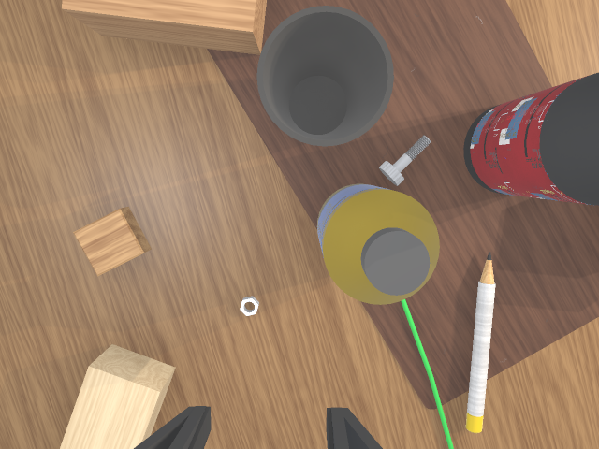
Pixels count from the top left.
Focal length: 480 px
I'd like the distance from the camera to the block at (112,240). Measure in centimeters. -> Close to 34.9 cm.
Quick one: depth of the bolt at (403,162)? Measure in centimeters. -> The camera is 34.7 cm from the bolt at (403,162).
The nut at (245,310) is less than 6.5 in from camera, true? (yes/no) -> no
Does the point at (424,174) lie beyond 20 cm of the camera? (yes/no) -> yes
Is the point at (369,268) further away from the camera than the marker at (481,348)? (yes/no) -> no
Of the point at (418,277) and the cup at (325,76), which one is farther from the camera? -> the cup at (325,76)
